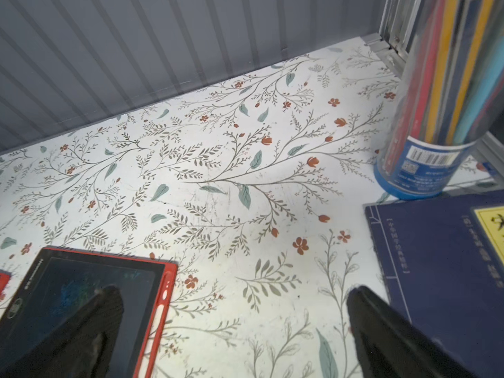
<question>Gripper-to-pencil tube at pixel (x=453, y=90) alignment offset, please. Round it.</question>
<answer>About 14 cm to the right and 6 cm up.</answer>
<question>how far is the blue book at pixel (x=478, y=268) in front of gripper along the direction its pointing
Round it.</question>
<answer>I'd say 8 cm.</answer>
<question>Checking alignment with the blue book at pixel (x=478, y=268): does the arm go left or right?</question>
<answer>Should be right.</answer>
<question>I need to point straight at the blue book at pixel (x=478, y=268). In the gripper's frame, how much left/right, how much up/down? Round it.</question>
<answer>To center the blue book at pixel (x=478, y=268) on the tool axis, the gripper moves 20 cm to the right and 7 cm down.</answer>
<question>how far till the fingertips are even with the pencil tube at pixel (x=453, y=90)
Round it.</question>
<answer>10 cm along the approach axis.</answer>
